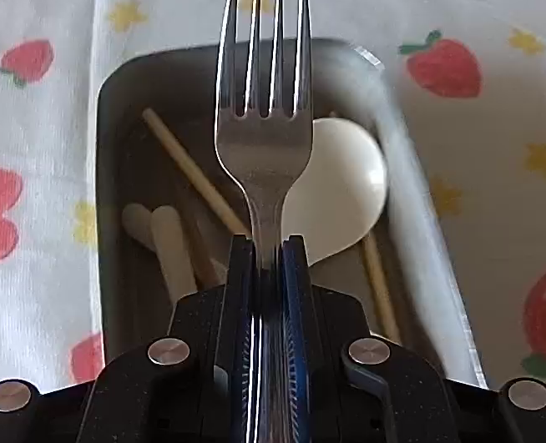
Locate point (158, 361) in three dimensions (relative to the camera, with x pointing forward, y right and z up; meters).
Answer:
(0.083, -0.019, -0.024)

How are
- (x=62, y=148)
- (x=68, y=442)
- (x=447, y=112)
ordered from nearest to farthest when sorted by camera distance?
(x=68, y=442) < (x=62, y=148) < (x=447, y=112)

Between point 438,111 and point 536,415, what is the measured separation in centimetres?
23.0

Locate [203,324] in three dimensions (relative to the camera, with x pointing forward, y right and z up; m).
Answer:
(0.096, -0.013, -0.020)

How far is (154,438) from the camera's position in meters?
0.071

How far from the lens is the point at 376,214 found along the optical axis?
22.6cm

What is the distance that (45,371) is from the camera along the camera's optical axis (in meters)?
0.202

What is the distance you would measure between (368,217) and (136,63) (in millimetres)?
121

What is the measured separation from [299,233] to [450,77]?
0.142m

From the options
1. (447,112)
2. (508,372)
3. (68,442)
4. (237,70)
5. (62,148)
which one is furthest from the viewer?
(447,112)

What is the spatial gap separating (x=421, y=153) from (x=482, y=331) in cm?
9.7

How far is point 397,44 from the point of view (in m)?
0.289

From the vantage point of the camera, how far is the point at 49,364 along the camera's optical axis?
0.667ft

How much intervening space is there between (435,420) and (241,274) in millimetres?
54

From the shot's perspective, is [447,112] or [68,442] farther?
[447,112]

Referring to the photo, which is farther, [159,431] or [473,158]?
[473,158]

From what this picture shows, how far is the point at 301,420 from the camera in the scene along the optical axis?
0.076 m

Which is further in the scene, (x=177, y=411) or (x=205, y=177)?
(x=205, y=177)

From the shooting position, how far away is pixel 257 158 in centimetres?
14.8

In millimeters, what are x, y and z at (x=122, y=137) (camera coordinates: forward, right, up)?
(217, -66, 36)

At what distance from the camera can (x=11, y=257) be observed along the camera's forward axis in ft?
0.725

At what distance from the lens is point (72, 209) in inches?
9.19

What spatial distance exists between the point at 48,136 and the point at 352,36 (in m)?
0.183
